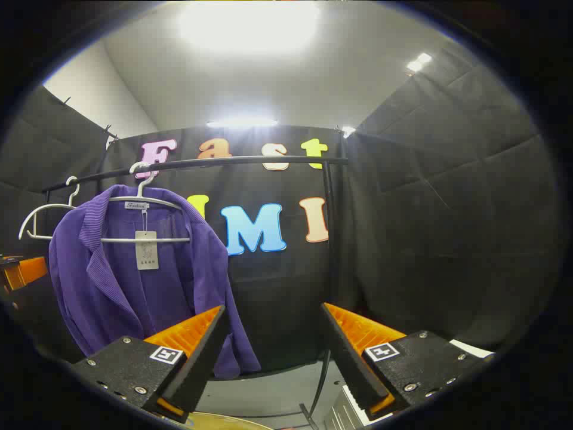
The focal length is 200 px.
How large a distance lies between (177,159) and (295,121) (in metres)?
2.38

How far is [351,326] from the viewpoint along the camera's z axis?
0.334 feet

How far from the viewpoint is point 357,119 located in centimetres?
274.3

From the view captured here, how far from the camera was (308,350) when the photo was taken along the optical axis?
104.2cm

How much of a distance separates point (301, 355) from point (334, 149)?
5.573 ft

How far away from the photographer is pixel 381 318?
815mm

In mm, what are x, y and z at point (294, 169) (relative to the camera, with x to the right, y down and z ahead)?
(54, -330, 1197)

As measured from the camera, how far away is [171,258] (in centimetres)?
35.7

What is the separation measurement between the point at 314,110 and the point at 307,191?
7.047 ft

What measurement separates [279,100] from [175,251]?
106.01 inches

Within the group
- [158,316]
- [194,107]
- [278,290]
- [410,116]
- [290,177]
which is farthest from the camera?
[194,107]

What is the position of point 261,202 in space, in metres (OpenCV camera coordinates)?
(-0.143, -0.081, 1.108)

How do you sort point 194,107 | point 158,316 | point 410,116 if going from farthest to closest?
point 194,107 → point 410,116 → point 158,316

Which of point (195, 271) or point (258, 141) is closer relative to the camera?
point (195, 271)

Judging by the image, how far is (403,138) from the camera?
71.1cm

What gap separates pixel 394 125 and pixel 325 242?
0.84 metres

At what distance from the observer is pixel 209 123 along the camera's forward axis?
8.636 ft

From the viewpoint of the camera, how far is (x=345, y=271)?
1.12m

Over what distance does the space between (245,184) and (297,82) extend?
6.132 feet

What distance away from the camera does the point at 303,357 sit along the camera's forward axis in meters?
1.02

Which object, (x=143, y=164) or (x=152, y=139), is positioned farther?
(x=152, y=139)

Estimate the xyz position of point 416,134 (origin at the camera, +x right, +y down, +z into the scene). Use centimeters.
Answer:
(57.6, -39.8, 62.7)

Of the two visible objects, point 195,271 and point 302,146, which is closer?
point 195,271
